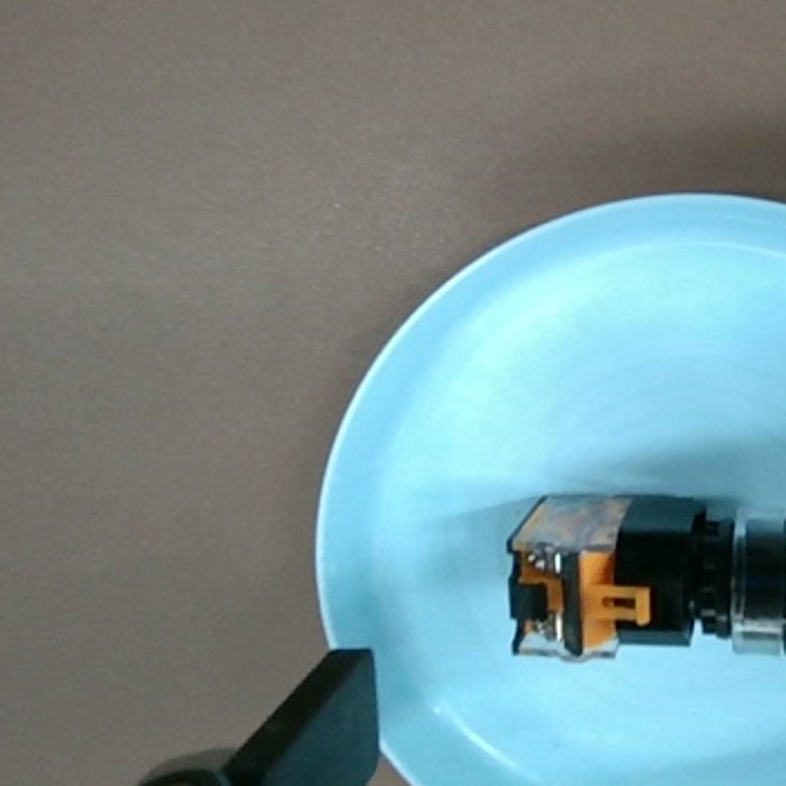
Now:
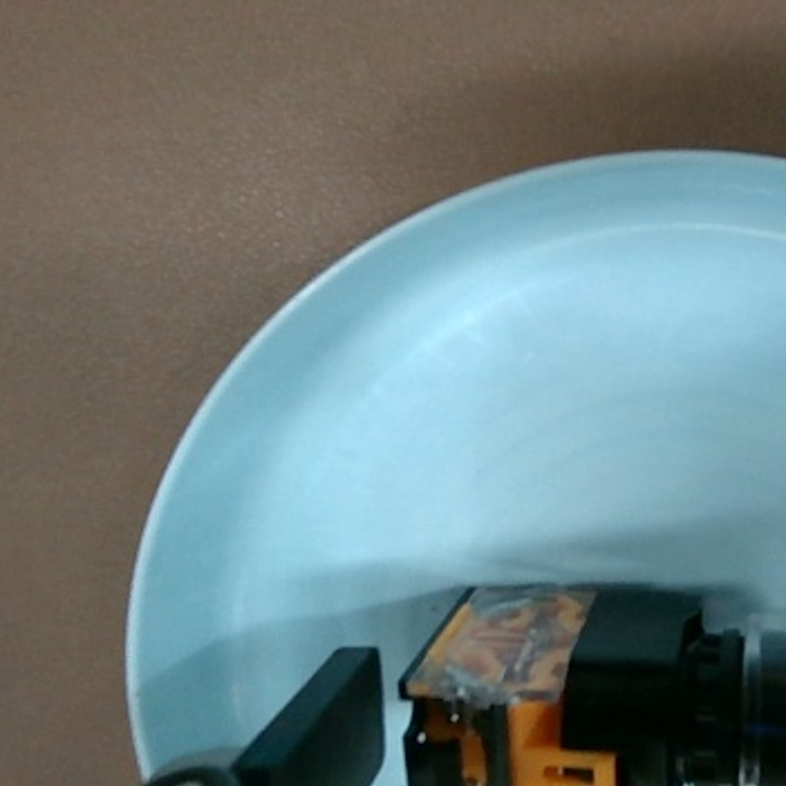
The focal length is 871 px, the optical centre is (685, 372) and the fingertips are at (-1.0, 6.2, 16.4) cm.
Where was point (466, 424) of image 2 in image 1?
[543, 380]
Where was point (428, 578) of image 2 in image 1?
[514, 490]
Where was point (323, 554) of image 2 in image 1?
[442, 472]
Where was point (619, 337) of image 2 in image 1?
[650, 319]
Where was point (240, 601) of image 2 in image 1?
[385, 506]
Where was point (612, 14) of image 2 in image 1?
[646, 100]
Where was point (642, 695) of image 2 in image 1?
[666, 551]
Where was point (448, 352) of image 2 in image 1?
[531, 330]
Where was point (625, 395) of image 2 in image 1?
[654, 360]
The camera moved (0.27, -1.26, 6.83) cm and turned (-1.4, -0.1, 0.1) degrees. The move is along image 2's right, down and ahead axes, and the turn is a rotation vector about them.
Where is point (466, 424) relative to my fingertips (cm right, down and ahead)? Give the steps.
Match in image 1: (543, 380)
Lens distortion: small
With the camera's turn undone = (543, 380) rotated by (1.4, 0.1, -0.1) degrees = (545, 359)
Shift in x = 545 − 466 = 79 px
Pixels from centre = 545 − 685 = -140 px
Depth = (focal length × move right − pixels from centre × move ahead) / shift = (871 × 0.27 − (-140) × 6.83) / 79 = (235.17 − (-956.2)) / 79 = 1191.37 / 79 = 15.1 cm
Right of the camera = (x − centre x) × depth / focal length = (466 − 685) × 15.1 / 871 = -3.8 cm
Down from the camera = (y − centre y) × depth / focal length = (424 − 372) × 15.1 / 871 = 0.9 cm
Offset = (right, down, depth) − fingertips = (-3.8, 0.9, 15.1) − (-1.0, 6.2, 16.4) = (-2.8, -5.3, -1.3) cm
If I closed now, would that point be between the fingertips? no
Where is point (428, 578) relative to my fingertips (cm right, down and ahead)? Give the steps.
Match in image 1: (514, 490)
Lens distortion: small
With the camera's turn undone = (514, 490) rotated by (1.4, 0.1, -0.1) degrees = (516, 469)
Shift in y = 469 − 578 = -109 px
Pixels from centre = 469 − 372 = 97 px
Depth = (focal length × move down − pixels from centre × move ahead) / shift = (871 × (-1.26) − 97 × 6.83) / (-109) = (-1097.46 − 662.51) / (-109) = -1759.97 / (-109) = 16.1 cm
Right of the camera = (x − centre x) × depth / focal length = (428 − 685) × 16.1 / 871 = -4.8 cm
Down from the camera = (y − centre y) × depth / focal length = (578 − 372) × 16.1 / 871 = 3.8 cm
Offset = (right, down, depth) − fingertips = (-4.8, 3.8, 16.1) − (-1.0, 6.2, 16.4) = (-3.8, -2.4, -0.3) cm
If I closed now, would that point be between the fingertips? no
